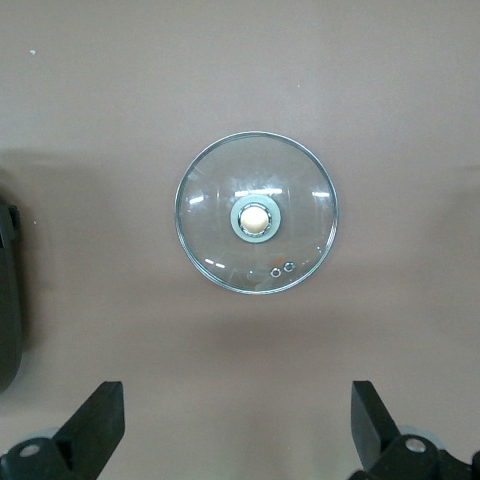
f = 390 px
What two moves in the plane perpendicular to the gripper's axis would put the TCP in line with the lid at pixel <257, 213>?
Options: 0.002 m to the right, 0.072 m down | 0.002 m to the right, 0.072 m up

0.002 m to the right, 0.072 m up

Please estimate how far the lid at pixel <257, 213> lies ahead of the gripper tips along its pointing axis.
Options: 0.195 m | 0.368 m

0.368 m

